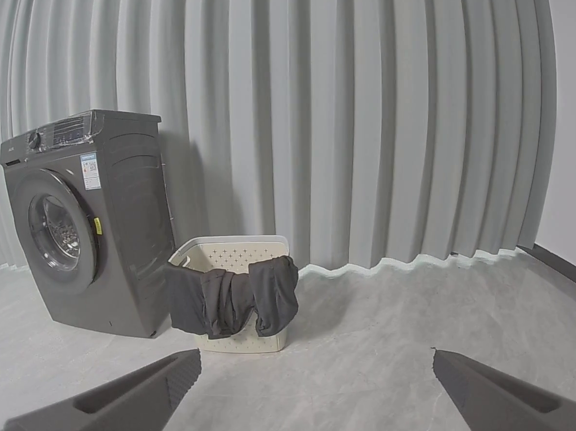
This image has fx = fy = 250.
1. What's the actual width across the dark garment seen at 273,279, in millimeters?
Somewhere near 115 mm.
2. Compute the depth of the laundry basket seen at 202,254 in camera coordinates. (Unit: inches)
Depth: 36.5 in.
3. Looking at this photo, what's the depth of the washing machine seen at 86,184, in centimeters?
Approximately 62.0 cm.
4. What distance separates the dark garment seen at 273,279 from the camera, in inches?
Approximately 26.8 in.
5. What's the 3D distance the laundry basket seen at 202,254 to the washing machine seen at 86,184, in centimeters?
Roughly 48.1 cm in a straight line.
